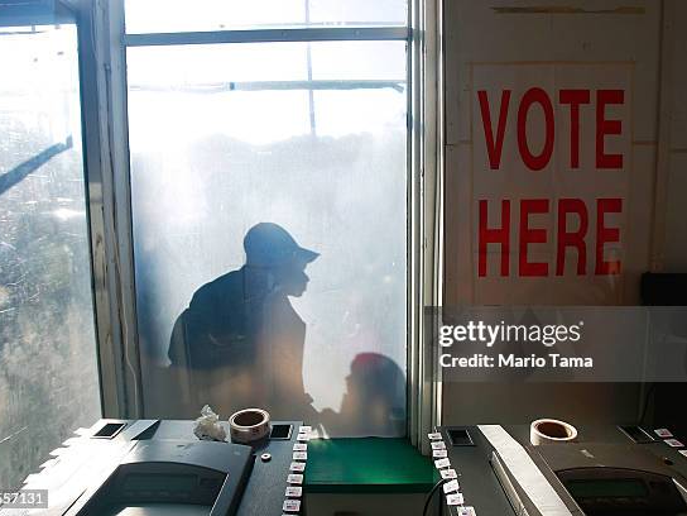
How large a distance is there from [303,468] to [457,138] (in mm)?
1037

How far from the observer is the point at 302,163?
169 centimetres

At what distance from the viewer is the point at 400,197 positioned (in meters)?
1.69

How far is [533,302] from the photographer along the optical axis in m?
1.56

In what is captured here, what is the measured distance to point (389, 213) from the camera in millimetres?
1697

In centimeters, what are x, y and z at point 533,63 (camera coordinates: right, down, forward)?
(58, -59, 148)

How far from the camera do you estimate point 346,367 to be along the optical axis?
5.76 feet

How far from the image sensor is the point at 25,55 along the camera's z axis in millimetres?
1430

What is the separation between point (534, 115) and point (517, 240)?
390 millimetres

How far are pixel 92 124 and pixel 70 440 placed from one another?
1.03 meters

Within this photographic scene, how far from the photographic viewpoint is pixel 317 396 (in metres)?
1.77

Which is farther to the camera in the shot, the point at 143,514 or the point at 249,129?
the point at 249,129

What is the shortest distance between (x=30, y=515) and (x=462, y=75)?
4.86ft

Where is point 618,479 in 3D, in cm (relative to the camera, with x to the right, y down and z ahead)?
(51, 41, 89)

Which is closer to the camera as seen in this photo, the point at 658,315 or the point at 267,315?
the point at 658,315

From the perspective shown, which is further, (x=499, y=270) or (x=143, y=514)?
(x=499, y=270)

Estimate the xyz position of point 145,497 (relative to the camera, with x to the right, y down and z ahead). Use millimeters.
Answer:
(-369, 448, 923)

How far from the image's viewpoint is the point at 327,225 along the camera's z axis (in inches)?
67.2

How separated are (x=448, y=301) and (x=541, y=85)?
725 millimetres

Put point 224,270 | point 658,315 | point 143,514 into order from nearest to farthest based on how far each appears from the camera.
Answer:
point 143,514 → point 658,315 → point 224,270

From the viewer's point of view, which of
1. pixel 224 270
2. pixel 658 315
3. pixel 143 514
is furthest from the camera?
pixel 224 270

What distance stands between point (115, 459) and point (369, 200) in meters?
1.08

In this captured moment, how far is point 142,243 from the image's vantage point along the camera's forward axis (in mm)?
1749
